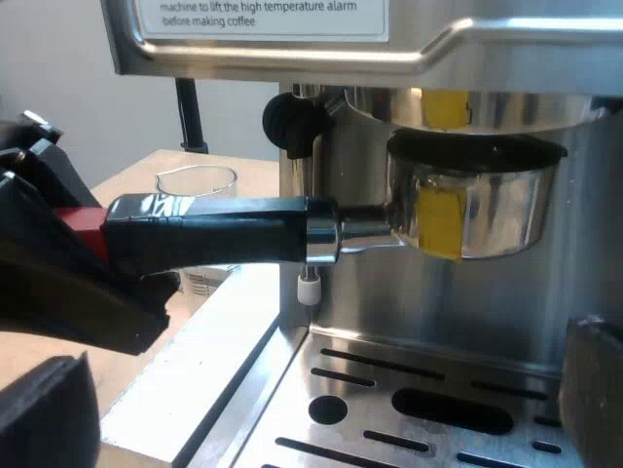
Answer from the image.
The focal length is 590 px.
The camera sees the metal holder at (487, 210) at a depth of 7.7 inches.
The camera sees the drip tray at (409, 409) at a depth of 11.2 inches.
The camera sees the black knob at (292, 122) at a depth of 10.8 inches.
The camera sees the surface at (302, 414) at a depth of 11.1 inches.
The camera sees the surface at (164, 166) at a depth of 28.2 inches.
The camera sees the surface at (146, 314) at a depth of 8.5 inches.
